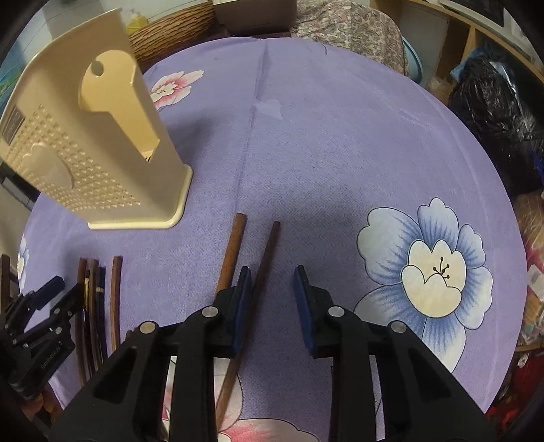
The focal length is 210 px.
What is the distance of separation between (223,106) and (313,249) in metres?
0.191

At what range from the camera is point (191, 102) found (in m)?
0.231

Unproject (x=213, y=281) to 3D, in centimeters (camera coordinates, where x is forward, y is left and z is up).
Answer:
(13.1, 3.9, -4.1)

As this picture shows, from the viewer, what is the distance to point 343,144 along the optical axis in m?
0.170

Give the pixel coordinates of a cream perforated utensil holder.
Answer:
(85, 153)

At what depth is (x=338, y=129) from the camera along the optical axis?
0.589 feet

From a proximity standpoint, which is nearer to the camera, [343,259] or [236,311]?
[236,311]

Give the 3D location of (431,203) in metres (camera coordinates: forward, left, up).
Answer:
(0.137, -0.132, 0.013)

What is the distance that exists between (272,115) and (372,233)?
150mm

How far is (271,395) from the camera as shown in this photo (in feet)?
0.309

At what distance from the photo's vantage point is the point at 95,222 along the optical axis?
0.511 feet

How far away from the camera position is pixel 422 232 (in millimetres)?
128

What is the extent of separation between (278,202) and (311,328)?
9.9 centimetres

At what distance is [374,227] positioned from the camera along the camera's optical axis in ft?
0.443

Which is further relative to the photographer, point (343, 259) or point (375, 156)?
point (375, 156)

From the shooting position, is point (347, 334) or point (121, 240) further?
point (121, 240)

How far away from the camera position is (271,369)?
0.102 metres

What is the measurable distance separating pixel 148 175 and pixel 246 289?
93 millimetres
